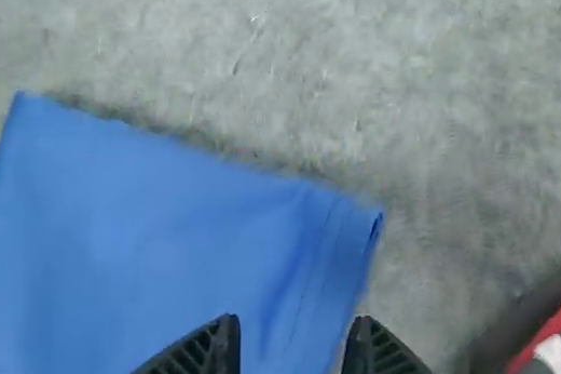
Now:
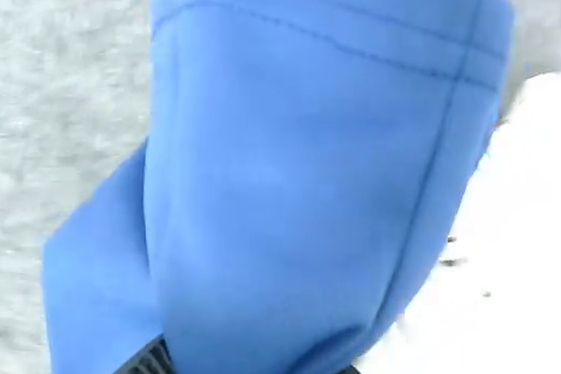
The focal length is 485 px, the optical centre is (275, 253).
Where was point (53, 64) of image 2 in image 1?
out of view
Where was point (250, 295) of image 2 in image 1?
out of view
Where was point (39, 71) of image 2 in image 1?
out of view
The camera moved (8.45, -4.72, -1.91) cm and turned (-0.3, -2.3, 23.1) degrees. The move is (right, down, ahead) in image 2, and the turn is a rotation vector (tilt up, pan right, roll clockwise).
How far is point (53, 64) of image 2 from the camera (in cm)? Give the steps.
Same point in image 1: out of view, so can't triangulate
Depth by eye ~ 26.7 cm
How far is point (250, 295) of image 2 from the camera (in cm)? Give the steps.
Same point in image 1: out of view, so can't triangulate
Depth by eye ~ 9.7 cm
